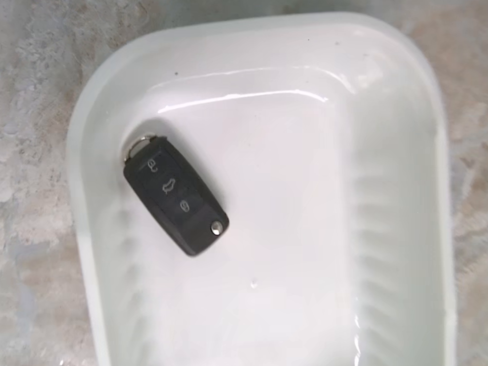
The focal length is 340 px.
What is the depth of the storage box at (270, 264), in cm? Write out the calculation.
Physical span ≈ 17.4 cm
Edge pixels: (83, 279), (452, 251)
Span in pixels = √((452 − 83)² + (279 − 251)²) = 370 px
Depth = focal length × physical span / span in pixels = 340 × 17.4 / 370 = 16.0 cm
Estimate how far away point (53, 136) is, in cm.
19.0
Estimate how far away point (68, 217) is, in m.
0.20
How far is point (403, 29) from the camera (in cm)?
19.7
